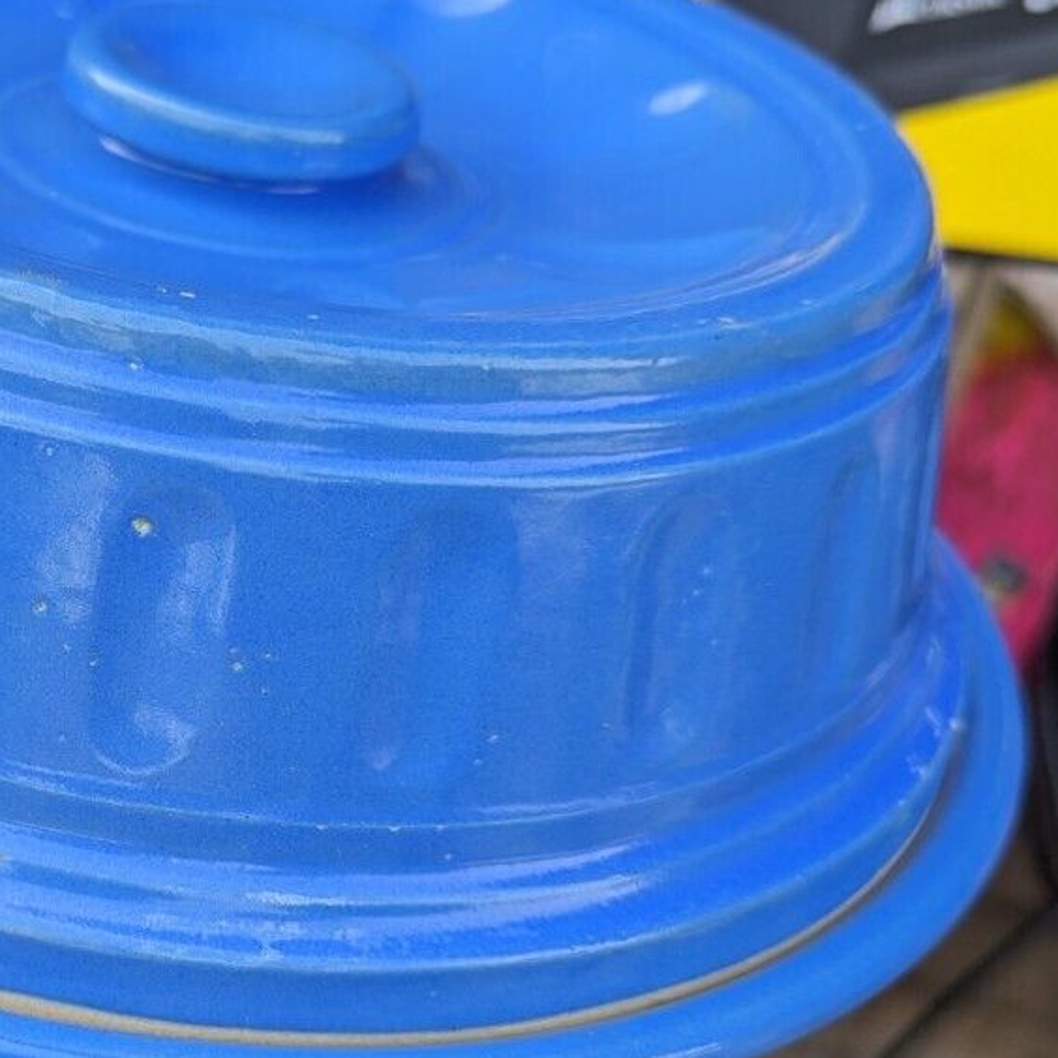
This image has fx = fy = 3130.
the round lid knob major axis length (cm) = 5.0
Euclidean distance the round lid knob @ <241, 94> to the blue ceramic casserole dish @ <152, 595> (cm) = 8.8
the round lid knob distance to camera (cm) = 42.8
